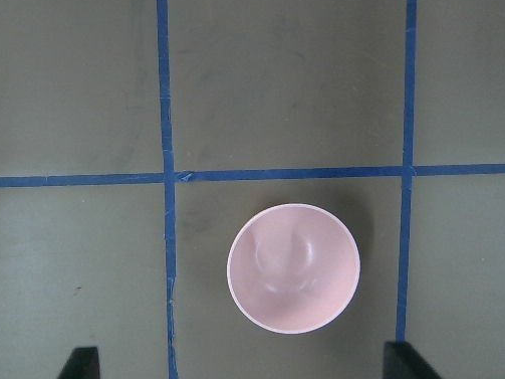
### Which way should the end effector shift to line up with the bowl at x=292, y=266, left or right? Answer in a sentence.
Compared with the jaws, the bowl at x=292, y=266 is off to the right.

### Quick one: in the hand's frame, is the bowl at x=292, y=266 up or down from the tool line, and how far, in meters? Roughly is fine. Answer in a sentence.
The up/down offset of the bowl at x=292, y=266 from the tool axis, in the tool frame, is 0.05 m down.

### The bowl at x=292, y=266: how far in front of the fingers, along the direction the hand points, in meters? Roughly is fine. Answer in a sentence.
The fingertips would draw even with the bowl at x=292, y=266 after a forward move of 0.30 m.

